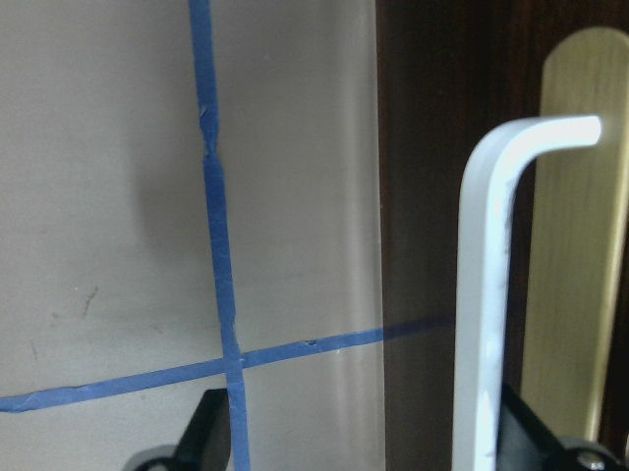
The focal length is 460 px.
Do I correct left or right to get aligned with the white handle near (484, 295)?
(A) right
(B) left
(A)
